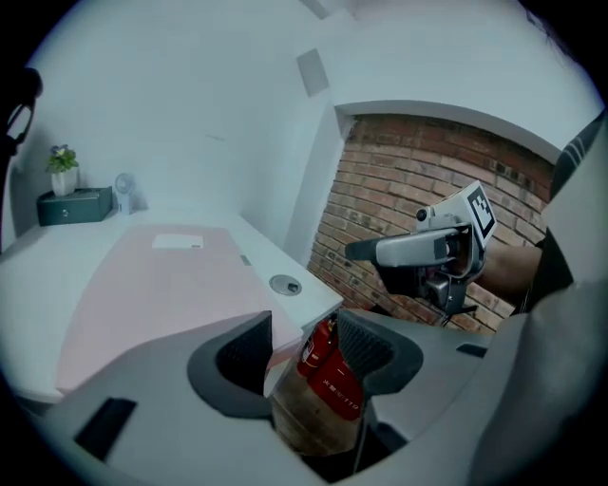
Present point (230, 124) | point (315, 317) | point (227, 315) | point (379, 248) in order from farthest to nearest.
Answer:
point (230, 124) > point (315, 317) > point (227, 315) > point (379, 248)

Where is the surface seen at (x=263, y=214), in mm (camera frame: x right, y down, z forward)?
(-214, -136, 723)

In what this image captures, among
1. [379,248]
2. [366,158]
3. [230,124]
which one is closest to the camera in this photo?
[379,248]

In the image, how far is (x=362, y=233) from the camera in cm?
62.8

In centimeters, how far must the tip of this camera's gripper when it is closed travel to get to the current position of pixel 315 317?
12.9

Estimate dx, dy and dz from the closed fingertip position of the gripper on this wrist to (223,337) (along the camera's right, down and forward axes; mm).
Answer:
(-46, -8, -55)

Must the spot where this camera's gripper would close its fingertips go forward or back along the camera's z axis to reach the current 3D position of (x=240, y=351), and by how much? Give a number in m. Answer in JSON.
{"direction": "back", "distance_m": 0.051}

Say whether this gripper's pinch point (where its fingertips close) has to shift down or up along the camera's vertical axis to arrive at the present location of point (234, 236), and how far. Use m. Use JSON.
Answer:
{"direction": "up", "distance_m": 0.066}

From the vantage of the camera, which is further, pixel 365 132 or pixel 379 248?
pixel 365 132

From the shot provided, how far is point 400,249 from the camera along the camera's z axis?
10.5 cm

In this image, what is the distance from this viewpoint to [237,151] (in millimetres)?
507

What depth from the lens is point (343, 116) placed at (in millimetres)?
587

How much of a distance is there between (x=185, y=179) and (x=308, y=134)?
21.89 inches

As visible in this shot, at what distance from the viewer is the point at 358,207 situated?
63.9cm

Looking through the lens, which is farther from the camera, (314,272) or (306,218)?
(314,272)

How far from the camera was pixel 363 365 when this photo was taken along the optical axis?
65 mm

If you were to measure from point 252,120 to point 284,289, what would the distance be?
0.665m

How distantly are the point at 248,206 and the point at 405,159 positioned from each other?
73.0 cm

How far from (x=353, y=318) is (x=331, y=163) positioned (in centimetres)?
76.0

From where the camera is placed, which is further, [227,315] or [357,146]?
[357,146]

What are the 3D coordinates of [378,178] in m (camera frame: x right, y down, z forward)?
(0.328, -0.278, 0.568)

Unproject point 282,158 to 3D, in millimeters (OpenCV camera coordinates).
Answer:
(-110, -416, 653)

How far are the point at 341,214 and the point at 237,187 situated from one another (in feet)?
1.667

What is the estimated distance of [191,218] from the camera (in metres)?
0.424

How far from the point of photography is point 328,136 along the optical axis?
600 millimetres

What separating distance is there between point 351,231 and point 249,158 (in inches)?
22.51

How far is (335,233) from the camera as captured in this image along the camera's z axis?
72.4 cm
